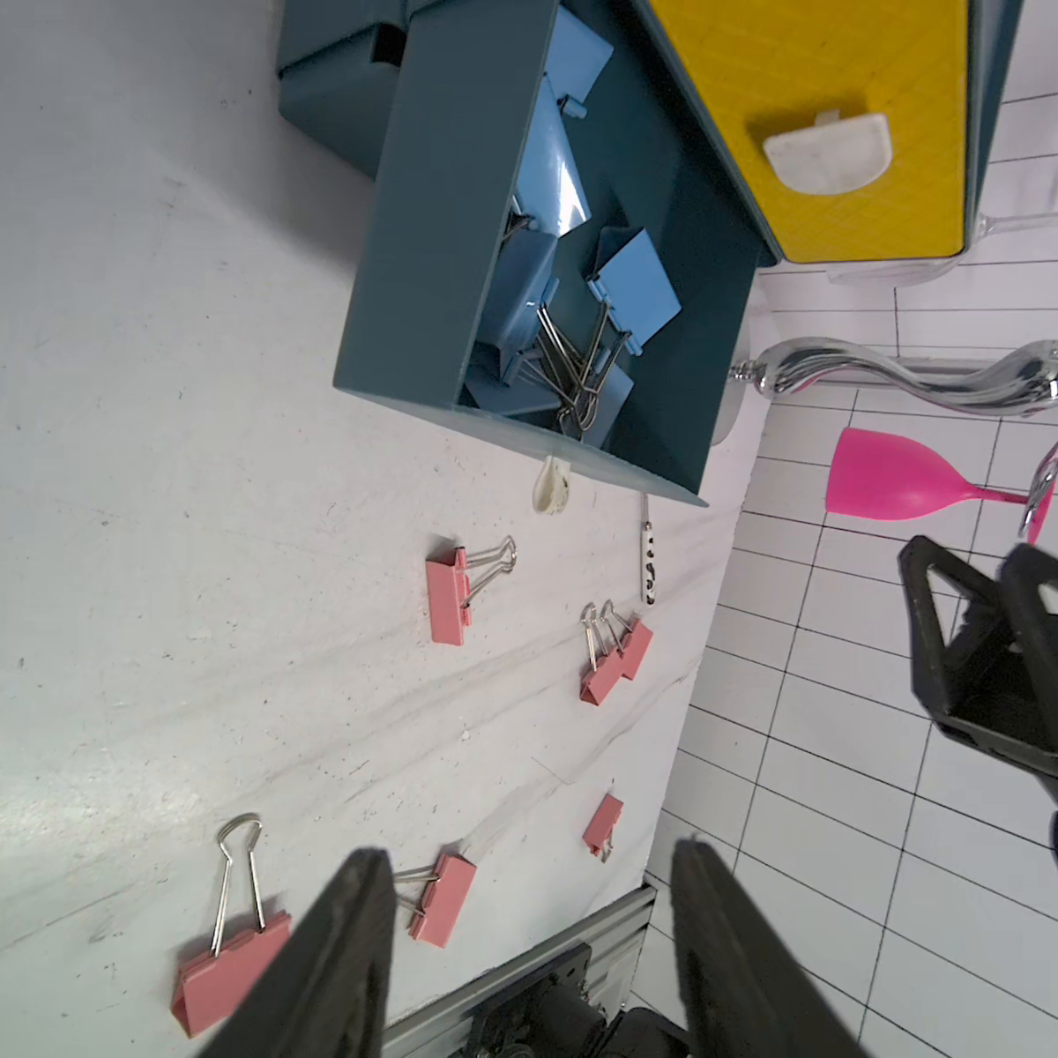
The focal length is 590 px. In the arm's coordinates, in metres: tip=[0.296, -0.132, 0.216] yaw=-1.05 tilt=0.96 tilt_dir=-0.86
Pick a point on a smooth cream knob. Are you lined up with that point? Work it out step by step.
Smooth cream knob: at (827, 155)
Where the gripper would land if lowered straight down: (51, 581)
Offset right in the picture ≈ 0.175 m
Offset up in the picture ≈ 0.126 m
Picture right, in the arm's axes = (cos(yaw), sin(yaw)) = (cos(-1.05), sin(-1.05)) = (0.498, -0.867)
Picture up, in the arm's axes = (-sin(yaw), cos(yaw)) = (0.867, 0.498)
Move = offset right · picture right + offset up · picture up = 0.175 · (0.498, -0.867) + 0.126 · (0.867, 0.498) = (0.196, -0.089) m
New position = tip + move = (0.296, -0.132) + (0.196, -0.089) = (0.492, -0.221) m
Length of the move = √(0.196² + (-0.089)²) = 0.215 m
Lined up (within 0.02 m)? 0.215 ≥ 0.02, so no
